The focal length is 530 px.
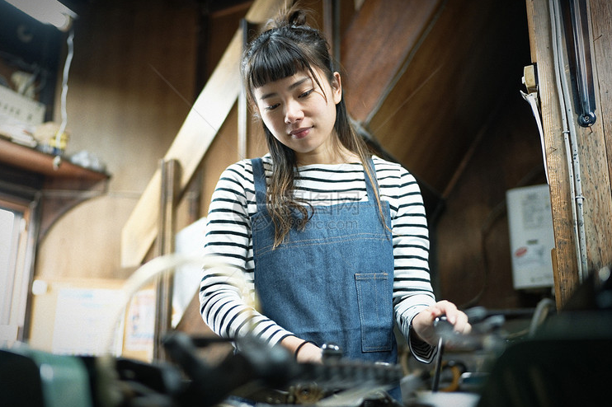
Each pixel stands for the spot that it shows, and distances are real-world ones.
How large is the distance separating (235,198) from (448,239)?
157 centimetres

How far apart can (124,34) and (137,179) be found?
74cm

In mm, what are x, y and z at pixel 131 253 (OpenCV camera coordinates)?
(-765, 219, 2305)

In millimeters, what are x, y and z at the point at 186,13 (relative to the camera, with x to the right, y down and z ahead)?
(-586, -934, 2605)

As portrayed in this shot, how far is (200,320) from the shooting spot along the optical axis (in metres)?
1.86

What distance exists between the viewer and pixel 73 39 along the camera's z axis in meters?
2.55

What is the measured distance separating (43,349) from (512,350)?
14.2 inches

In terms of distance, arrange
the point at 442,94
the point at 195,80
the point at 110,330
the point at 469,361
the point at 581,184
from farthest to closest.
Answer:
the point at 195,80 → the point at 442,94 → the point at 469,361 → the point at 581,184 → the point at 110,330

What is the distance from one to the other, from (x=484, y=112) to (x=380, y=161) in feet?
4.52

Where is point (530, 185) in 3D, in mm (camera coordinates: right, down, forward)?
(932, -73, 2217)

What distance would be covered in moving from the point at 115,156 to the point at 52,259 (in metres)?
0.55

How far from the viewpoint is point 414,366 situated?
6.65 ft

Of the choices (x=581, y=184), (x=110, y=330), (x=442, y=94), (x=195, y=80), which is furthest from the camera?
(x=195, y=80)

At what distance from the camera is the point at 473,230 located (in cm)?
231

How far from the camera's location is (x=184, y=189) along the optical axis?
2.07 meters

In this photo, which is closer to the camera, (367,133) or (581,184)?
(581,184)

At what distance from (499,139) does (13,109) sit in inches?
81.4

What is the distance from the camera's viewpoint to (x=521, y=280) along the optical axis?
82.1 inches

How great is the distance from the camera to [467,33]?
188cm

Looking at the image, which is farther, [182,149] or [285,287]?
[182,149]

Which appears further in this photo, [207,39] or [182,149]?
[207,39]

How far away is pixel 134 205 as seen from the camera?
7.94 ft

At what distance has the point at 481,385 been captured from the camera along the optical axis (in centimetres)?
33
